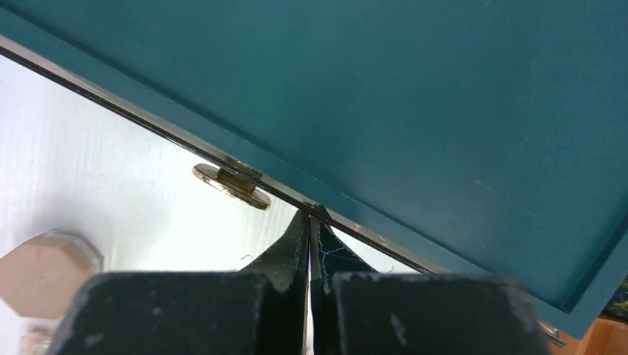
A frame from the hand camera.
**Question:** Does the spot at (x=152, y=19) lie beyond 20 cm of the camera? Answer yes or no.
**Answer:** no

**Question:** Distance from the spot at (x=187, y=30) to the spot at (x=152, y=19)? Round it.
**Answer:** 1 cm

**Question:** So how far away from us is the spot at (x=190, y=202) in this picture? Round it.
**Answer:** 28 cm

